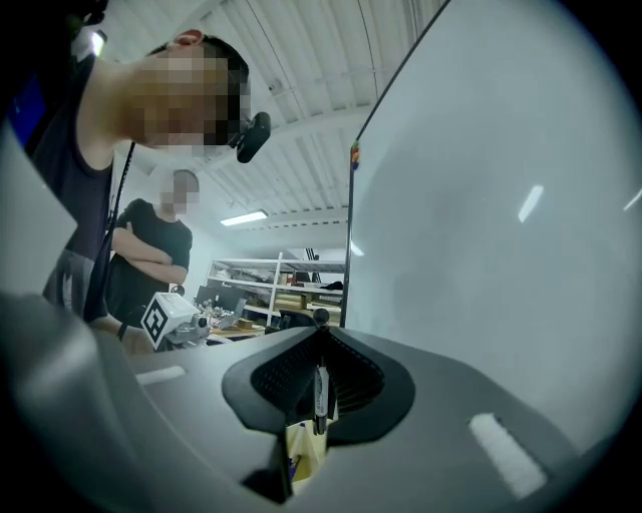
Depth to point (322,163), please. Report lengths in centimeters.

From the lens, point (322,163) is about 175.5 centimeters away.

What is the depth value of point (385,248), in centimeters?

Point (385,248) sits 21.1 centimeters from the camera.

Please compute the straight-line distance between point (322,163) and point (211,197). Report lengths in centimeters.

A straight line from point (322,163) to point (211,197) would be 231.9 centimeters long.

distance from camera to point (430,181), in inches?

The depth of point (430,181) is 5.7 inches.

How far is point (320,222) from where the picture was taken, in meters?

The estimated depth of point (320,222) from the camera is 3.109 meters.

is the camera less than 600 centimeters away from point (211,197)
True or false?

true

